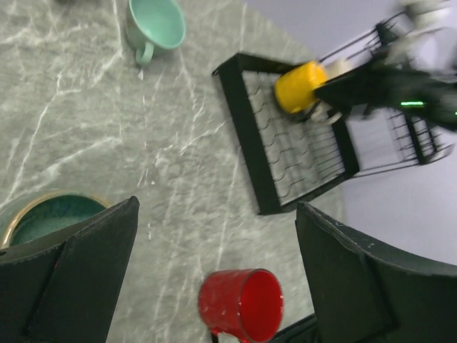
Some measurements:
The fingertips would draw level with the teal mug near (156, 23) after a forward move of 36 centimeters.
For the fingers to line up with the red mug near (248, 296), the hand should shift 4 centimeters right.
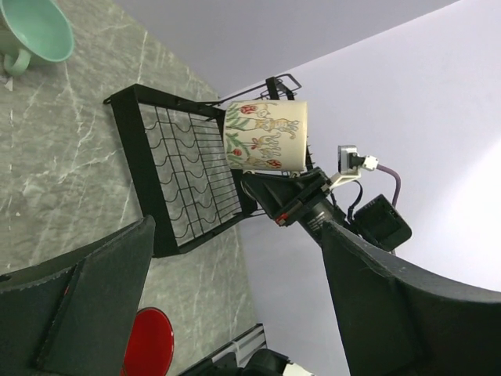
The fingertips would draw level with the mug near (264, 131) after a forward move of 24 centimeters.
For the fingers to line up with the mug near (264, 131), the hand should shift 2 centimeters right.
